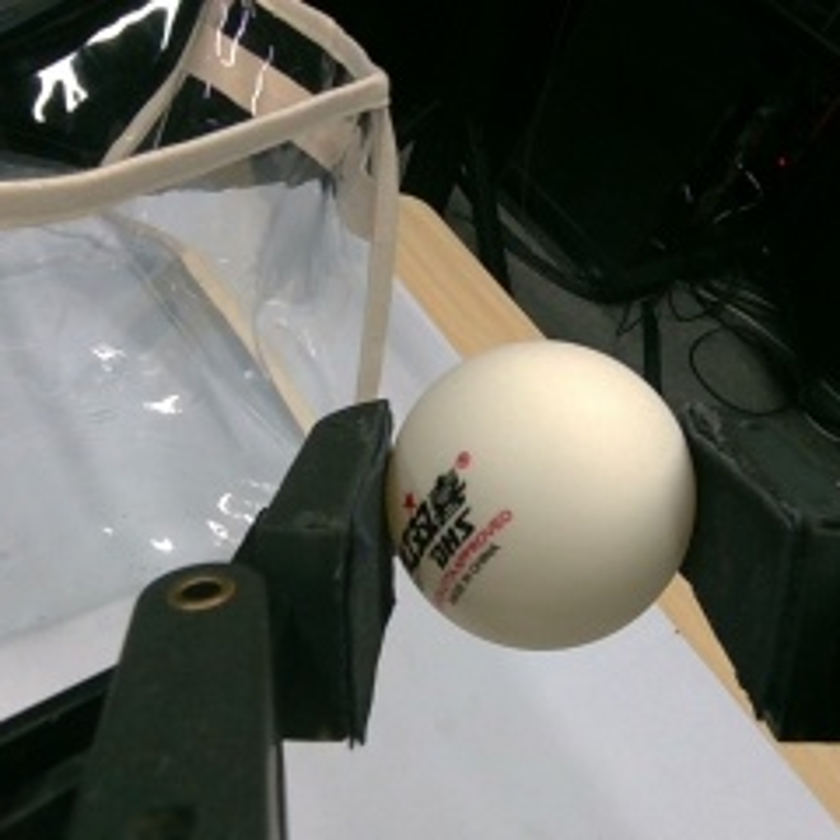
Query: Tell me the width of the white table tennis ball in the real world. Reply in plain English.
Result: The real width of the white table tennis ball is roughly 3.7 cm.
